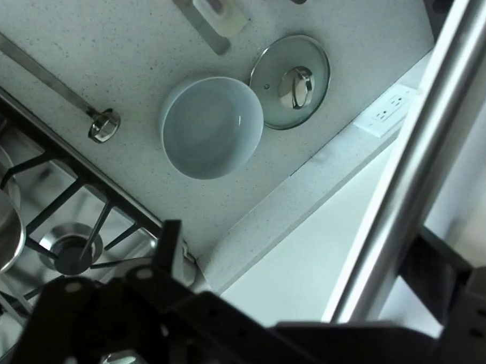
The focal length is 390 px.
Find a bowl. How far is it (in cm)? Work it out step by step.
Location: (211, 117)
Endpoints: (160, 127), (262, 127)
Span in the image = 262 − 160 = 102 px
Actual span ≈ 17.3 cm
Depth = focal length × actual span ÷ span in the image = 390 × 17.3 ÷ 102 = 66.1 cm
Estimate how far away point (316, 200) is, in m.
0.759
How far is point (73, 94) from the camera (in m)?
0.584
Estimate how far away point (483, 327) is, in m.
0.087
